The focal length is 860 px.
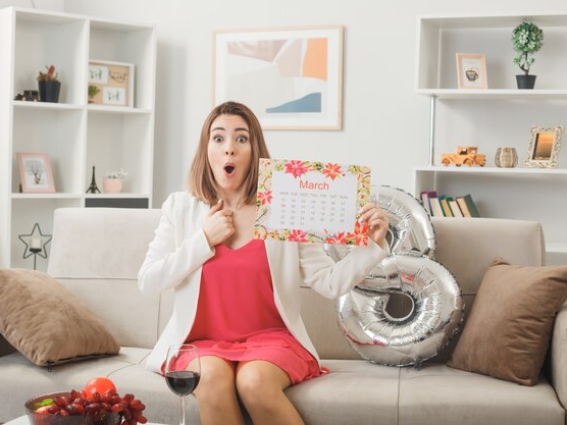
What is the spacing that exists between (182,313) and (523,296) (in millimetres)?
989

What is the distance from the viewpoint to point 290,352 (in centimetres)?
242

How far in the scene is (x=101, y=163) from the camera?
5.09 metres

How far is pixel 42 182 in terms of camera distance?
4.68 m

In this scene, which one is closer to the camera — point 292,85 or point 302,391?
point 302,391

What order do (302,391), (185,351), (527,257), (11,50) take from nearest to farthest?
(185,351) → (302,391) → (527,257) → (11,50)

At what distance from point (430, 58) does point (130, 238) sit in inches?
81.7

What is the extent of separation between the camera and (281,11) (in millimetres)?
4813

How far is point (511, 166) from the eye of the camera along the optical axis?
419cm

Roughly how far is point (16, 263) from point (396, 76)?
2.29m

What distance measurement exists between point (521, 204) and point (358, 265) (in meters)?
2.19

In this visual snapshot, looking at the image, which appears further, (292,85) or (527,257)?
(292,85)

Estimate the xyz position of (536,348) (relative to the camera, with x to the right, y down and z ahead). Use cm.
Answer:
(72, 38, 244)

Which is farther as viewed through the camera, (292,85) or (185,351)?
(292,85)

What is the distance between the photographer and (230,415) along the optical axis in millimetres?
2220

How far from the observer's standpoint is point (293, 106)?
15.8 feet

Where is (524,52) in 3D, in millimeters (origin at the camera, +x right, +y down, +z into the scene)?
(1162, -771, 4138)

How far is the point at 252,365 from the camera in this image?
7.56 feet

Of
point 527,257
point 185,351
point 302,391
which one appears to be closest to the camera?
point 185,351

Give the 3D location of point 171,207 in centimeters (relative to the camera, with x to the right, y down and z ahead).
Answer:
(-34, -2, 263)

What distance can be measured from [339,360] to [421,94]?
187 cm

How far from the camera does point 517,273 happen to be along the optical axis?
2.58 meters

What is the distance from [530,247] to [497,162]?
148 centimetres
